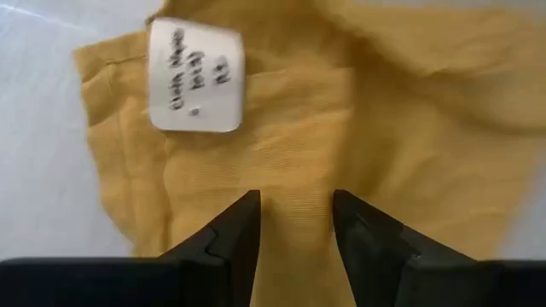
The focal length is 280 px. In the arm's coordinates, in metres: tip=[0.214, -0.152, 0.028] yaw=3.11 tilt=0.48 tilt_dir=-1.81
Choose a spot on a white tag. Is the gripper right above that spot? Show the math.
White tag: at (195, 77)
Spot straight below the gripper: (297, 203)
Gap right in the image ≈ -0.041 m
Gap up in the image ≈ 0.050 m
Image right, in the arm's axes = (cos(yaw), sin(yaw)) = (cos(3.11), sin(3.11)) = (-1.000, 0.032)
Image up, in the arm's axes = (-sin(yaw), cos(yaw)) = (-0.032, -1.000)
Move = gap right · image right + gap up · image up = -0.041 · (-1.000, 0.032) + 0.050 · (-0.032, -1.000) = (0.039, -0.051) m
Target = tip + move = (0.214, -0.152) + (0.039, -0.051) = (0.253, -0.203) m
Length of the move = √(0.039² + (-0.051)²) = 0.064 m
Lined up (within 0.02 m)? 0.064 ≥ 0.02, so no
